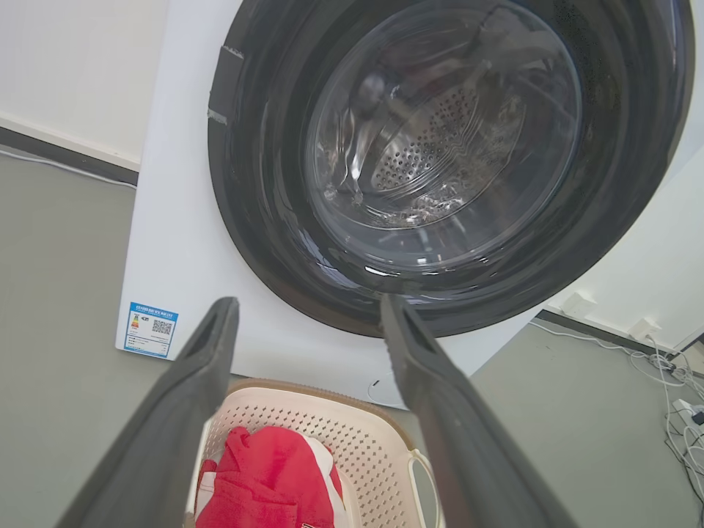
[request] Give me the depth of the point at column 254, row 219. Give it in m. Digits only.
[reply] 0.387
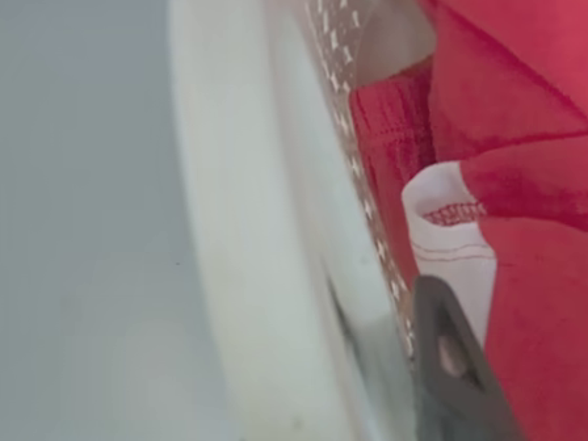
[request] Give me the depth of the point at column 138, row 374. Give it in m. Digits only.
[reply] 0.226
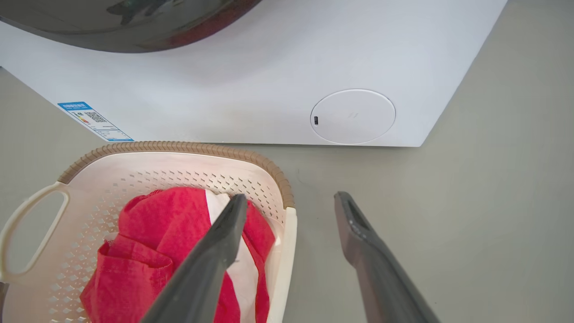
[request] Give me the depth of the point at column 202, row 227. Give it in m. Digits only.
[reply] 0.250
